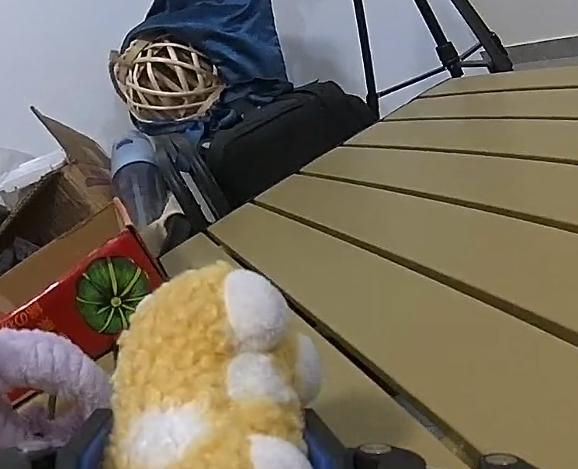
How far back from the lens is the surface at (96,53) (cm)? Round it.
110
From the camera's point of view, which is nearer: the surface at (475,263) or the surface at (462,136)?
surface at (475,263)
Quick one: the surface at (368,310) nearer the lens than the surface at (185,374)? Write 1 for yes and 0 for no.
0
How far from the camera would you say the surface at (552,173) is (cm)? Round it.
31
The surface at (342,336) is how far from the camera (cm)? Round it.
28
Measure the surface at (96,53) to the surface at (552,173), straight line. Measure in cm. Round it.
102
